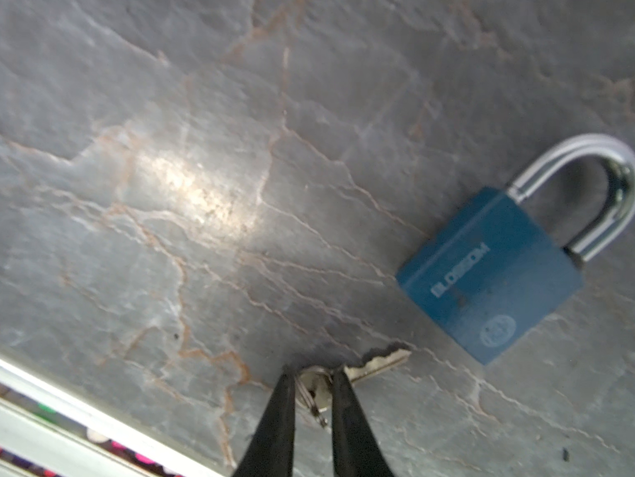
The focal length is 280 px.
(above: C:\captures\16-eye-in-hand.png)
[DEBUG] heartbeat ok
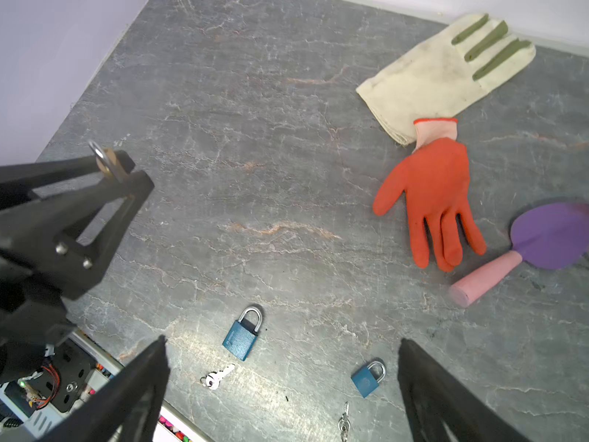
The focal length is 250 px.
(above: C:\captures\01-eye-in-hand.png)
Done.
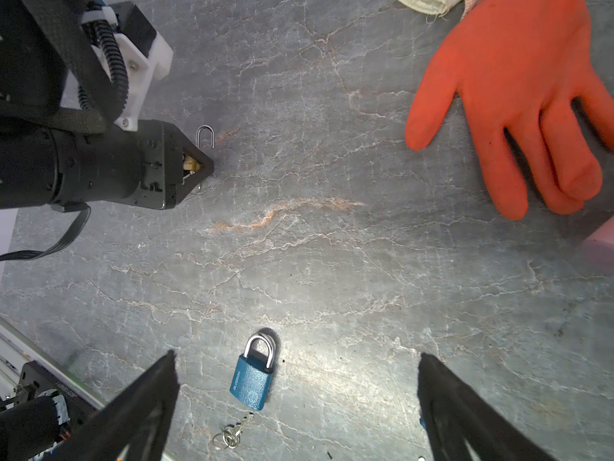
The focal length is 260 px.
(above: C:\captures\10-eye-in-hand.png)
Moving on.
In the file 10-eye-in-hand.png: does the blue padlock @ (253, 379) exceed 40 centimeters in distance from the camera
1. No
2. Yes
1. No
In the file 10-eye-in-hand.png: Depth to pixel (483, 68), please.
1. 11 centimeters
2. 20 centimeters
2. 20 centimeters
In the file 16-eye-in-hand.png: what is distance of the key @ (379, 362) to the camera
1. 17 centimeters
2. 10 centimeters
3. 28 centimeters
2. 10 centimeters
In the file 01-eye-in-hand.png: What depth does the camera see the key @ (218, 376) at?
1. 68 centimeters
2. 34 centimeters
2. 34 centimeters
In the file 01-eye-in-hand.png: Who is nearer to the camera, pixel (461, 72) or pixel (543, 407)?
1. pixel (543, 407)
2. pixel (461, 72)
1. pixel (543, 407)
